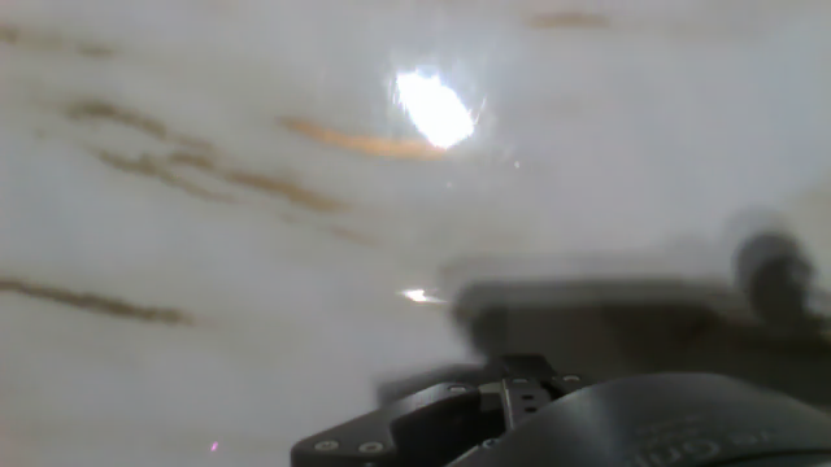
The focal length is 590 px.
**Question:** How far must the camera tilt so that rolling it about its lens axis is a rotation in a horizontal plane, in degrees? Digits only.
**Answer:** 5

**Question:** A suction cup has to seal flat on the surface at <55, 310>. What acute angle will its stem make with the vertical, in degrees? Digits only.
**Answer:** 0

